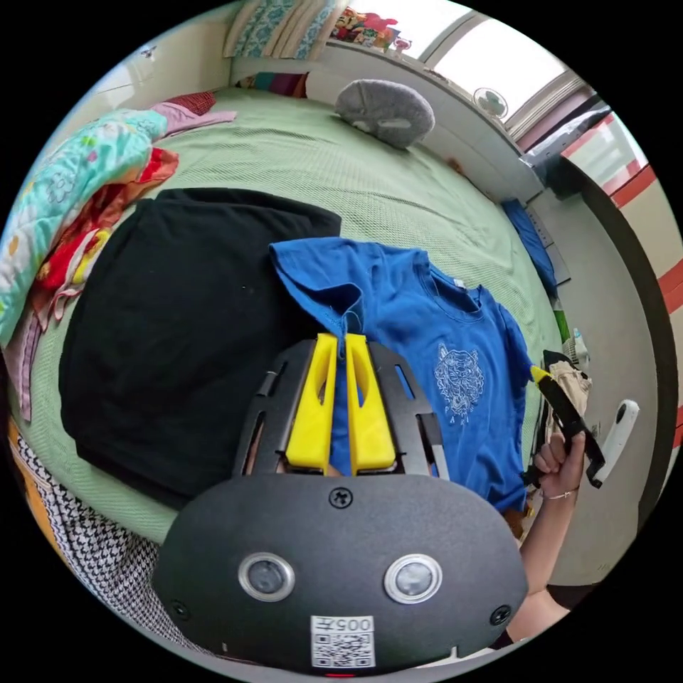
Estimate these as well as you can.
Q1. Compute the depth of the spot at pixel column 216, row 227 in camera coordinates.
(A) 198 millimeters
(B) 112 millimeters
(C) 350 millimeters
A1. A

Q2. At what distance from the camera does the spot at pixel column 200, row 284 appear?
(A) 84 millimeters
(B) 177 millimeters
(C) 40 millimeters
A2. B

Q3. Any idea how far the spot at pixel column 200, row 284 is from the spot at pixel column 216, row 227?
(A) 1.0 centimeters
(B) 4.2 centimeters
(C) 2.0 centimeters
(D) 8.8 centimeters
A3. D

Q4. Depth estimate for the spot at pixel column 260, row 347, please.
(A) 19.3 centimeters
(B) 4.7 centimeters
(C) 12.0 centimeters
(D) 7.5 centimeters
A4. A

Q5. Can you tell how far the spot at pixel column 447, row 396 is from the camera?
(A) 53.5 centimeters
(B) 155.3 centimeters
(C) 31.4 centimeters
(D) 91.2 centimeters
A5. C

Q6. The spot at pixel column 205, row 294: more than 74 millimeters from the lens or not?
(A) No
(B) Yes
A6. B

